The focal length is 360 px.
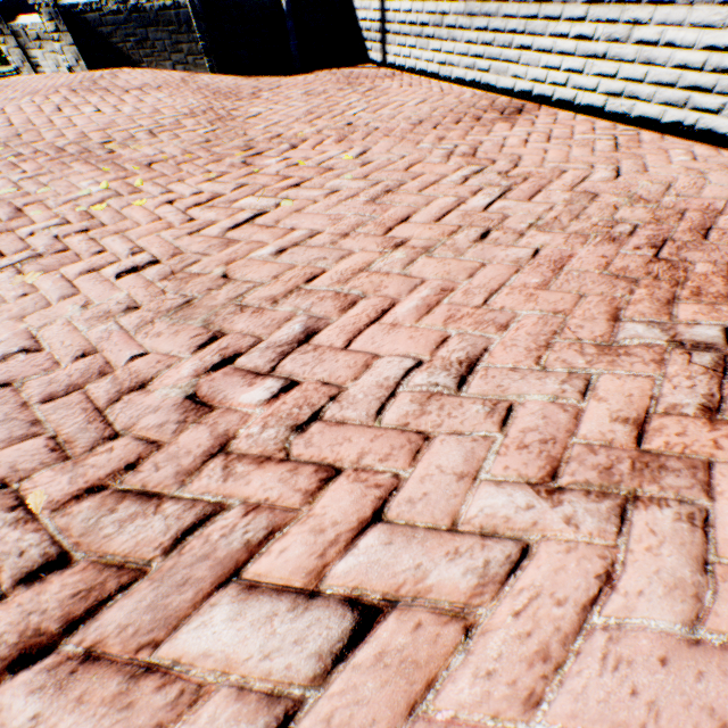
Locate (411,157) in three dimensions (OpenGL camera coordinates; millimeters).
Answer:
(387, 1694, -2986)

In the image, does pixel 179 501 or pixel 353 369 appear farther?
pixel 353 369

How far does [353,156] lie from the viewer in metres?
3.06

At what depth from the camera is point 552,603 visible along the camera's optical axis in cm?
91

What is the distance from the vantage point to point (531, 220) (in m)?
2.21

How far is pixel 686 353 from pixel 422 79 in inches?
207

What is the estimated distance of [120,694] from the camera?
836mm

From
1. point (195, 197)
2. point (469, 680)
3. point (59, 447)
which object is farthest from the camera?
point (195, 197)

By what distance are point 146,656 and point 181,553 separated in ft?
0.75

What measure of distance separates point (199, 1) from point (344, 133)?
369cm

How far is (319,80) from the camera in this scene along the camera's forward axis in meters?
5.14

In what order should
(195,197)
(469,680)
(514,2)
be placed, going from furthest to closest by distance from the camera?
(514,2), (195,197), (469,680)

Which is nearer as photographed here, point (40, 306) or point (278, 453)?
point (278, 453)

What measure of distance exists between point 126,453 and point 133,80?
20.6 feet

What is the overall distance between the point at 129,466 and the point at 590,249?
2.35 meters

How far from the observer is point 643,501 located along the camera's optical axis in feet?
3.50

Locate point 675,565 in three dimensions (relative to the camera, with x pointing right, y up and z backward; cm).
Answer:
(81, -53, -95)

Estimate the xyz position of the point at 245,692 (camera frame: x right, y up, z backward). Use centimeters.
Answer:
(-27, -75, -83)

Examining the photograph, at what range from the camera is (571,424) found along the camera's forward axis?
4.10 feet

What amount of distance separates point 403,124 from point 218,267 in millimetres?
2717

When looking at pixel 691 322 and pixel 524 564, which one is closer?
pixel 524 564

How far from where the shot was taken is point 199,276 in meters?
1.96

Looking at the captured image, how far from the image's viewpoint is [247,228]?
7.57 ft
